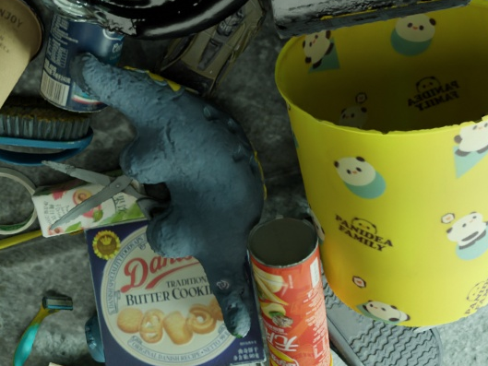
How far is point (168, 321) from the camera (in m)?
0.992
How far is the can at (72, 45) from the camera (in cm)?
83.5
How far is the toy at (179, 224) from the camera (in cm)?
86.2
